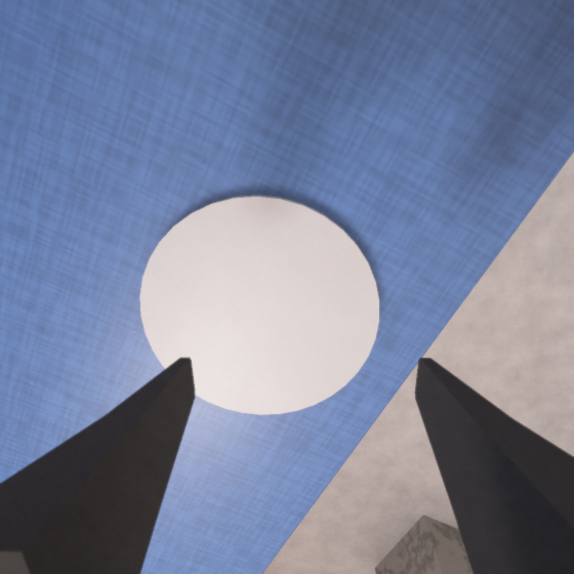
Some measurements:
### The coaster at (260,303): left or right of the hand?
Left

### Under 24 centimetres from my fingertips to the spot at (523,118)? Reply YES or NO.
YES

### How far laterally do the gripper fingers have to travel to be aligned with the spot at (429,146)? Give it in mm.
44 millimetres to the right

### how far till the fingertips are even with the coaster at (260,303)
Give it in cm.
About 5.1 centimetres

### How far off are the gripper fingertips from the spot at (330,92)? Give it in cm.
About 9.4 centimetres

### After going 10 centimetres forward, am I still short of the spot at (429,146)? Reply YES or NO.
NO

